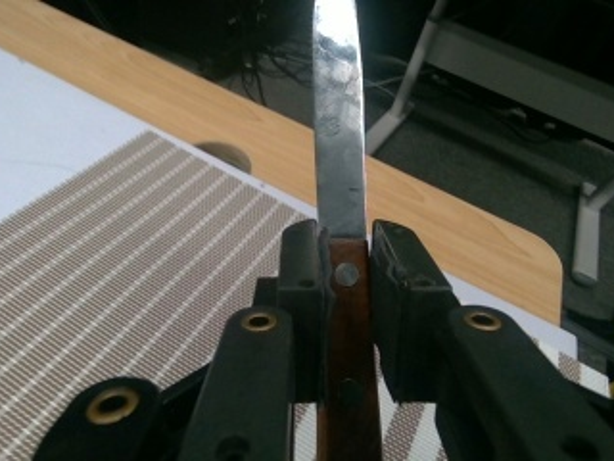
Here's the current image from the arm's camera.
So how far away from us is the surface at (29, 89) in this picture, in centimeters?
27.7 cm
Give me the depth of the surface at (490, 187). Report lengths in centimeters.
141.6 cm
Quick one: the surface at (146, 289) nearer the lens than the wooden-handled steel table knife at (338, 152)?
no
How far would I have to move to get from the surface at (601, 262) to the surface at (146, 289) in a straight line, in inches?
58.6 in
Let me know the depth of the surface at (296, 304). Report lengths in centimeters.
7.5 cm
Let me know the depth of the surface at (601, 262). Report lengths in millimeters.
1298 mm
